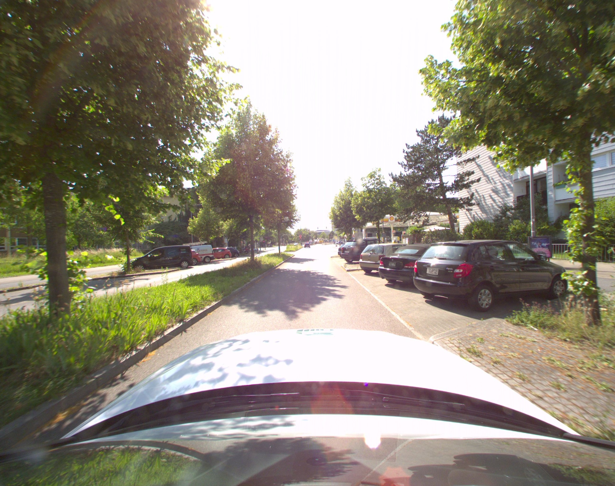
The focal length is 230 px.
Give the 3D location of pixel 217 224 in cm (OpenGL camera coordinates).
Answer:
(-1022, 186, -2497)

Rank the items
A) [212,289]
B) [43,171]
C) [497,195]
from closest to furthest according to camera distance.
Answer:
[43,171] < [212,289] < [497,195]

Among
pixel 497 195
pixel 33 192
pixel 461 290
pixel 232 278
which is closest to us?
pixel 33 192

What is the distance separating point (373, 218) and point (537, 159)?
9.47m

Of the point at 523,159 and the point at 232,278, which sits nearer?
the point at 523,159

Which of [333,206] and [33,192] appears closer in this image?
[33,192]

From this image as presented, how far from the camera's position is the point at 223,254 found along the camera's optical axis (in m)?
27.6

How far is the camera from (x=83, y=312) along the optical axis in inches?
149

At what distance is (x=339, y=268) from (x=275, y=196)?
18.0 ft

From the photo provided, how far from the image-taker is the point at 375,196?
554 inches

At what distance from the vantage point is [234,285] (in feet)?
24.2

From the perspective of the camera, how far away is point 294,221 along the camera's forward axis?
24.9 meters

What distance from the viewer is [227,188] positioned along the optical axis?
1189 cm

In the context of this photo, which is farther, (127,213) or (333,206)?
(333,206)

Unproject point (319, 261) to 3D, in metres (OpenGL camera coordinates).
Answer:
(0.59, -1.60, -18.56)

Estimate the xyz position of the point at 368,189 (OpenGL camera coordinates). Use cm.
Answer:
(352, 324, -1437)

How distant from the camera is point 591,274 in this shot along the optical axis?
3427 mm

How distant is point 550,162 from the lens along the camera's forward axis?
3643 mm

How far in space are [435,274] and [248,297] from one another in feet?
16.2

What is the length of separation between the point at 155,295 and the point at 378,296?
19.1ft

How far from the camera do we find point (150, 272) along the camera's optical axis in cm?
1475

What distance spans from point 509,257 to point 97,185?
25.4 feet

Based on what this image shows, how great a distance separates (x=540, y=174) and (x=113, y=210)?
26431 millimetres
